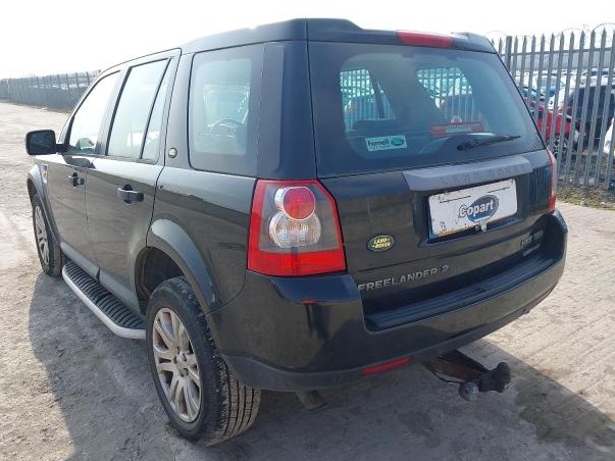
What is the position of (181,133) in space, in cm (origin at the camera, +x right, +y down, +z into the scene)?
(-60, -46, 251)

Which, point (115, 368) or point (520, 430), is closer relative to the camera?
point (520, 430)

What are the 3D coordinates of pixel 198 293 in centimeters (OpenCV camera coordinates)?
(-47, 27, 224)

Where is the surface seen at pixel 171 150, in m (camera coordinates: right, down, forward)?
(-0.66, -0.39, 2.55)

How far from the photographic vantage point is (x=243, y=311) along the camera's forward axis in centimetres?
203

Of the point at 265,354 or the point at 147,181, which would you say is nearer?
the point at 265,354

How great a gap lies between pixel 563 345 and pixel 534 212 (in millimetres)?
1208

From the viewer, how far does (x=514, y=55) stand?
8.97 meters

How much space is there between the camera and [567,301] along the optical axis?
400cm

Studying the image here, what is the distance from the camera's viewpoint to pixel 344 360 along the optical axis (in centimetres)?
197

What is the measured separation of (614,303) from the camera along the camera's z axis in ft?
12.9

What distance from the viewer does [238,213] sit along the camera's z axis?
6.66ft

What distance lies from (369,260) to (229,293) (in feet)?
1.84

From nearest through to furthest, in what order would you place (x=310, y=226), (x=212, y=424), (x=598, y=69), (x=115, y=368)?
(x=310, y=226) → (x=212, y=424) → (x=115, y=368) → (x=598, y=69)

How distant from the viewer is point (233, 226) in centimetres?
205

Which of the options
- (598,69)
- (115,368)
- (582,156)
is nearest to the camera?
(115,368)

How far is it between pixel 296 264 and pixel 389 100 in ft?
3.26

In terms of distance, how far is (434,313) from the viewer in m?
2.14

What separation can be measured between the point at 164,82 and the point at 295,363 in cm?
164

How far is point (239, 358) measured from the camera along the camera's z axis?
2.11 metres

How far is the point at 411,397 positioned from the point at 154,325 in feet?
4.73

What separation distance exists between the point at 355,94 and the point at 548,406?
1908 millimetres
